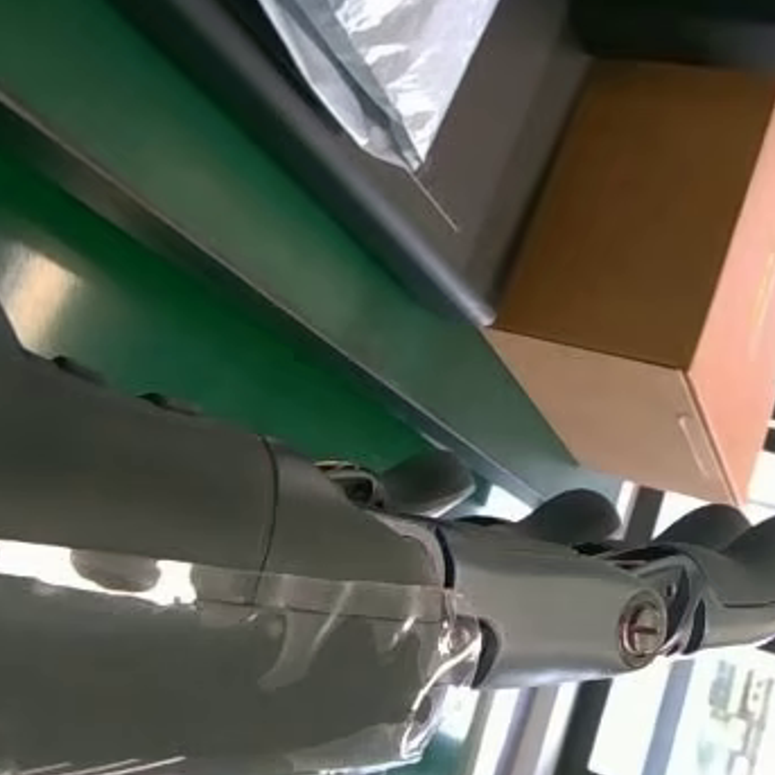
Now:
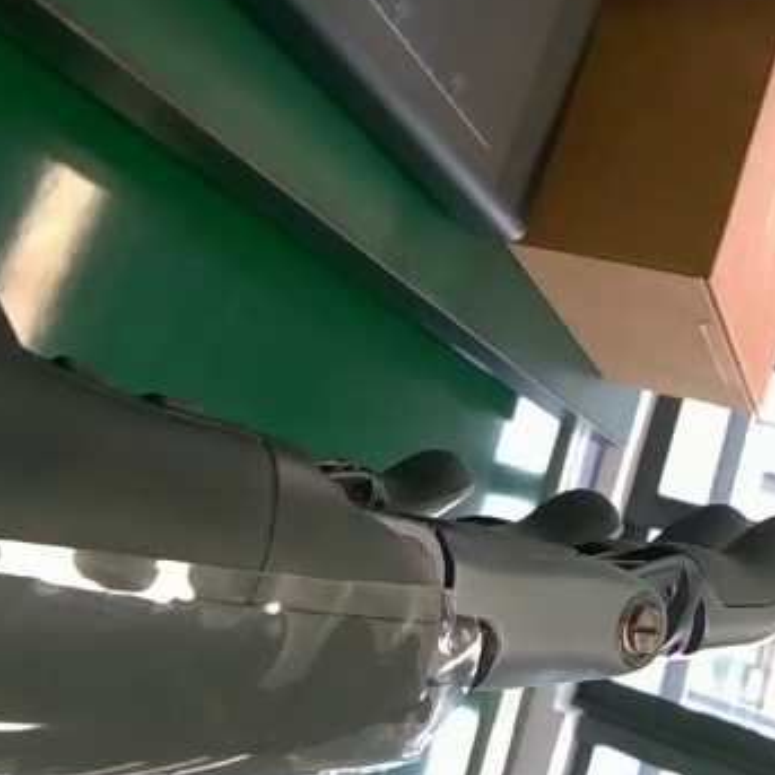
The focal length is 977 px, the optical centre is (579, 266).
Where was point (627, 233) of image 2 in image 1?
[603, 321]
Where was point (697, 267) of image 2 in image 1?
[676, 359]
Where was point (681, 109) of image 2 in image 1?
[663, 193]
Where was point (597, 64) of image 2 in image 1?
[578, 144]
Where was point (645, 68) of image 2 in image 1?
[627, 150]
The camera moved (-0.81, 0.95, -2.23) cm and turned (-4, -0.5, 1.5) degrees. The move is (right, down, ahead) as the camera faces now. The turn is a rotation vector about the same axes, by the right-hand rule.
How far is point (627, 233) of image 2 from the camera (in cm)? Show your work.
In image 1: (603, 321)
Lens distortion: small
Corrected for the turn = (603, 321) rotated by (4, 0.5, -1.5) degrees = (612, 252)
Disparity in y = 252 - 233 = 19 px
Pixels from centre = 252 - 266 = -14 px
Depth = (focal length * move down - pixels from centre * move ahead) / disparity = (977 * 0.95 - (-14) * (-2.23)) / 19 = (928.15 - 31.22) / 19 = 896.93 / 19 = 47.2 cm
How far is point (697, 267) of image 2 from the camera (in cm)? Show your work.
In image 1: (676, 359)
Lens distortion: small
Corrected for the turn = (676, 359) rotated by (4, 0.5, -1.5) degrees = (686, 288)
Disparity in y = 288 - 267 = 21 px
Pixels from centre = 288 - 266 = 22 px
Depth = (focal length * move down - pixels from centre * move ahead) / disparity = (977 * 0.95 - 22 * (-2.23)) / 21 = (928.15 - (-49.06)) / 21 = 977.21 / 21 = 46.5 cm
